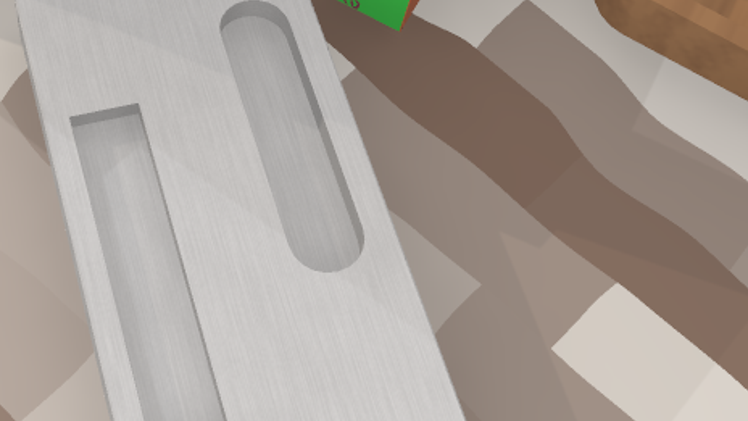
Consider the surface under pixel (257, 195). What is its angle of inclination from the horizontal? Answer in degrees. approx. 0 degrees
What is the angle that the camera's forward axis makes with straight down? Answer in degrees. approx. 27 degrees
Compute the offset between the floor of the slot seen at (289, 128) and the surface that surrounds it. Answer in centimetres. approx. 0.6 centimetres
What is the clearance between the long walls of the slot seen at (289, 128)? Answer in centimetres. approx. 1.6 centimetres
